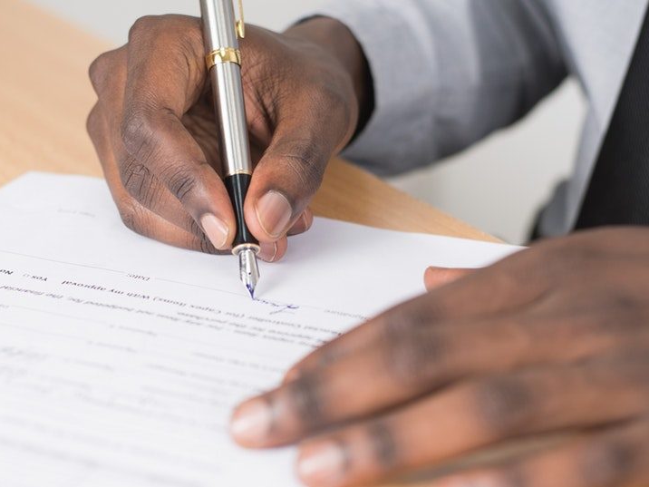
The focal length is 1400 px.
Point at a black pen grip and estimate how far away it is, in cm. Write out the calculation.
Position in the image: (237, 202)
Opposite edges: (236, 174), (244, 242)
Apparent size = √((244 - 236)² + (242 - 174)²) = 68 px
True size ≈ 2.0 cm
Distance from the camera = focal length · true size / apparent size = 1400 · 2.0 / 68 = 41.2 cm
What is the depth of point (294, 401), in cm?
32.0
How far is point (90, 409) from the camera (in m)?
0.338
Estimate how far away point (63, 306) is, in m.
0.382
